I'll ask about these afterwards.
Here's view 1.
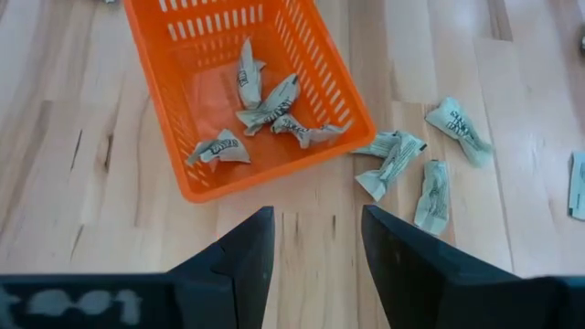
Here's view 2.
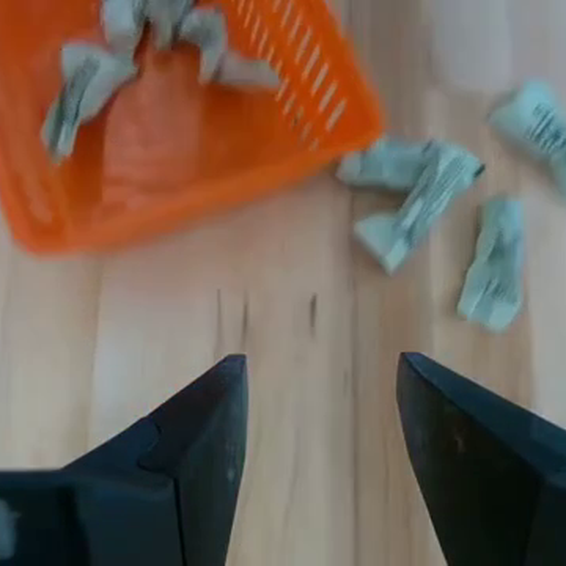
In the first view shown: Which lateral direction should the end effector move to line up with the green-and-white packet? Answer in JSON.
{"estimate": "right"}
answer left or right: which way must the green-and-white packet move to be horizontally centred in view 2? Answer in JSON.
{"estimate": "left"}
